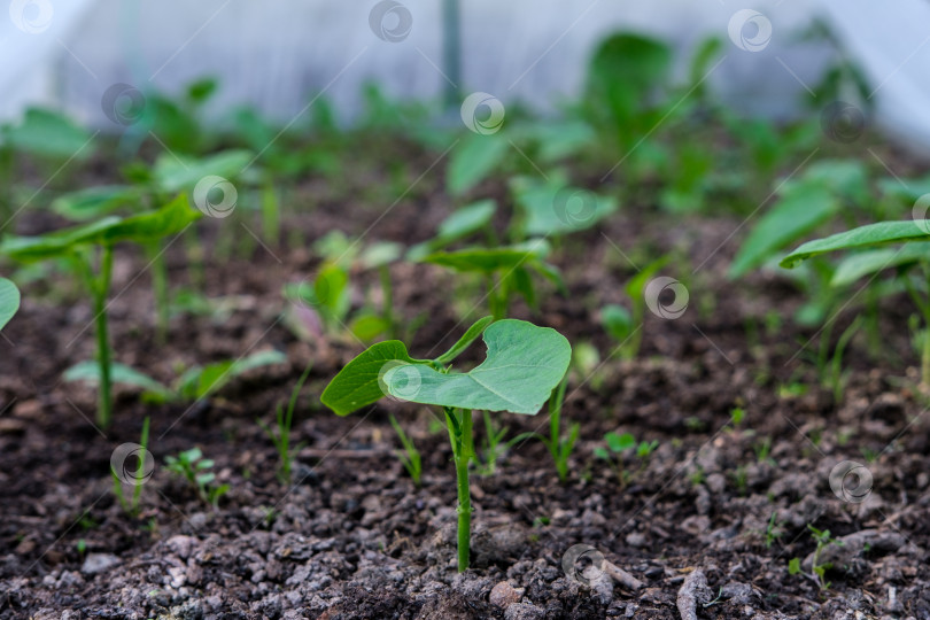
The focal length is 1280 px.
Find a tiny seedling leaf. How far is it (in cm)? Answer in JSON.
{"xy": [784, 225], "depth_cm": 69.8}
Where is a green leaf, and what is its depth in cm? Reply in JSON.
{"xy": [496, 377], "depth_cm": 46.7}
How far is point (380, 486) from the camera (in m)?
0.597
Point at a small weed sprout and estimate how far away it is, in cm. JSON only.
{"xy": [285, 429], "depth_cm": 63.4}
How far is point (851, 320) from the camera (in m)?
0.771
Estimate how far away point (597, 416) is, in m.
0.662
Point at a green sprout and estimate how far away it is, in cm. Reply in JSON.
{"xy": [460, 393], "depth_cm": 45.4}
